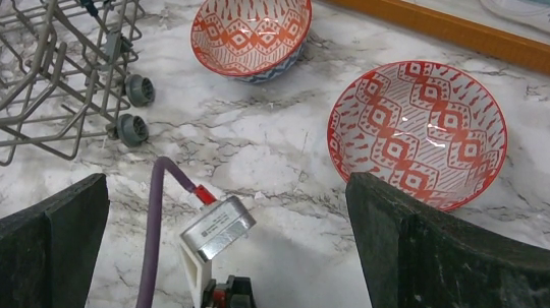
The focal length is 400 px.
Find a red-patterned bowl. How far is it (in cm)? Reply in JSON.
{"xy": [415, 123], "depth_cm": 33.0}
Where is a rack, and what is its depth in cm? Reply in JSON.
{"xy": [21, 39], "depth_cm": 57.2}
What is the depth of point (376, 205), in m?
0.117
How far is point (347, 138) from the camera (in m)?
0.323
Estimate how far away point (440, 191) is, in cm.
29.7
